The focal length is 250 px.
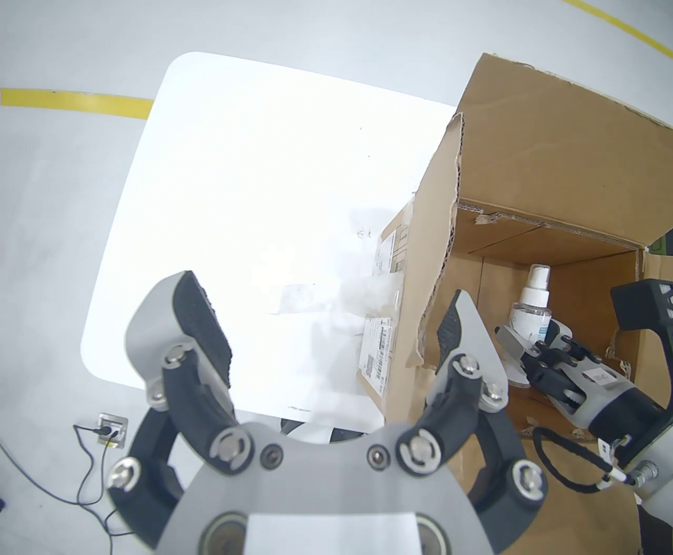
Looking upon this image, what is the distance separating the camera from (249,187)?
417 mm

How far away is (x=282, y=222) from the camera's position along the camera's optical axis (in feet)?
1.366

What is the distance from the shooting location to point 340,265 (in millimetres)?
416

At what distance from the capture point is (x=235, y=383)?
388mm

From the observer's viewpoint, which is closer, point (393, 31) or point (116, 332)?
point (116, 332)

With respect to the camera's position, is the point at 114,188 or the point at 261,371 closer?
the point at 261,371

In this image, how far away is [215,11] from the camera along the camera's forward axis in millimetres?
1094

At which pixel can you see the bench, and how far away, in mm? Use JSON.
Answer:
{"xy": [236, 184], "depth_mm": 416}

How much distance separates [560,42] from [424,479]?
2.238 metres

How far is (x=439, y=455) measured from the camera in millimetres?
58

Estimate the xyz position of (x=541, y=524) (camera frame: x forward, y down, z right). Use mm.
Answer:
(216, 241, 211)

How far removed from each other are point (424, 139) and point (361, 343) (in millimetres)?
379

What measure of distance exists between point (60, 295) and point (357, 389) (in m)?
1.252

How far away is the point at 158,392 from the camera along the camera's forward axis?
0.263 feet

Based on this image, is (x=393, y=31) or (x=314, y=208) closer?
(x=314, y=208)

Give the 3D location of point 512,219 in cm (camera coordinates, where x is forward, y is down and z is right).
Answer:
(27.7, -6.8, 21.0)

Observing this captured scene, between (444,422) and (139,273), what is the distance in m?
0.470

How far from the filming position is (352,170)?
432 mm
